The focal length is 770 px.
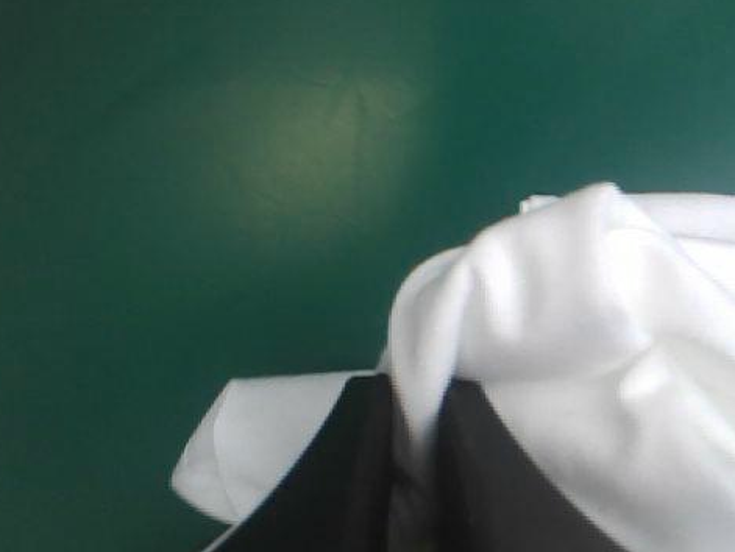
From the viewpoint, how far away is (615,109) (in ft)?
0.72

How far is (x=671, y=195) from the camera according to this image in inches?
8.14

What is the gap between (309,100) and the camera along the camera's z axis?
241 millimetres

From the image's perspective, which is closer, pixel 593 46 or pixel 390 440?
pixel 390 440

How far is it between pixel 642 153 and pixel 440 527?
14.5cm

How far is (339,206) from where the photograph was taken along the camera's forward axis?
233mm

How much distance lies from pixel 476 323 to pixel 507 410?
0.01m

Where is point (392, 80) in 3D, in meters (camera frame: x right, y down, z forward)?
(0.008, -0.061, 0.236)

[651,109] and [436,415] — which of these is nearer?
[436,415]

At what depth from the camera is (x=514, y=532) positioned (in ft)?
0.25

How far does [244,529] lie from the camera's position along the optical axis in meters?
0.08

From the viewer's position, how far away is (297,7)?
0.814 feet

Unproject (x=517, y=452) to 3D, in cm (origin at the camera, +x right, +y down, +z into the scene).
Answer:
(1.8, 2.1, 9.4)

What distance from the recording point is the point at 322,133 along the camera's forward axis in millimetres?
239

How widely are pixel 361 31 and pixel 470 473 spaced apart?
18.2 centimetres

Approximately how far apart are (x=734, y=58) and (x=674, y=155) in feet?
0.11

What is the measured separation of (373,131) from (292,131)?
2.6cm

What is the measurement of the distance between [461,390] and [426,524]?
0.02m

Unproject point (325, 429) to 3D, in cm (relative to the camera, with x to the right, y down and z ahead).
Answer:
(-0.5, 2.0, 10.1)

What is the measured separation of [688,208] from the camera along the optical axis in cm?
20.8

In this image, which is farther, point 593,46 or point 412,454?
point 593,46
